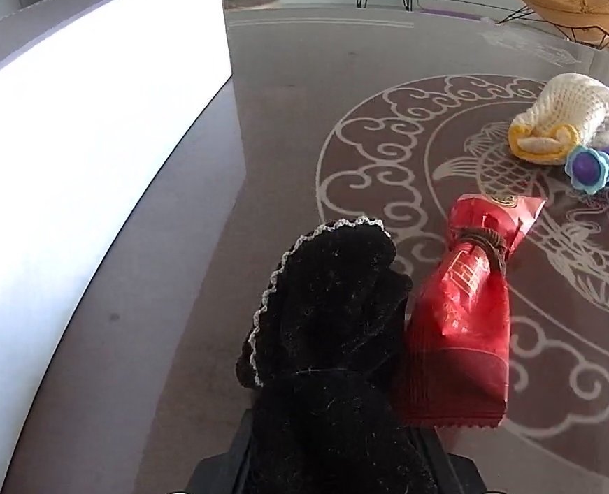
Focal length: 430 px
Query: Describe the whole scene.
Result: A gripper is at a dark, glossy table decorated with a pale circular scroll pattern. A fuzzy black item with silvery trim is at the gripper, next to a shiny red wrapped packet tied with a dark cord. A white crocheted item with yellow trim and a blue and purple flower shape lies to the right, and a large white panel stands on the left.
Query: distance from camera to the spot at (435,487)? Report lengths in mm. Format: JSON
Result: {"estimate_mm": 72}
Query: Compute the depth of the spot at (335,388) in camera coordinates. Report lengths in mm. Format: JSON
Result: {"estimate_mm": 77}
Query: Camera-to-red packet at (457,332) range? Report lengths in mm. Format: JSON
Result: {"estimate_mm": 109}
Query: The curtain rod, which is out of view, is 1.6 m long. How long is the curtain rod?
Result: The curtain rod is 1.6 m long.
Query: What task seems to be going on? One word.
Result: Grasping
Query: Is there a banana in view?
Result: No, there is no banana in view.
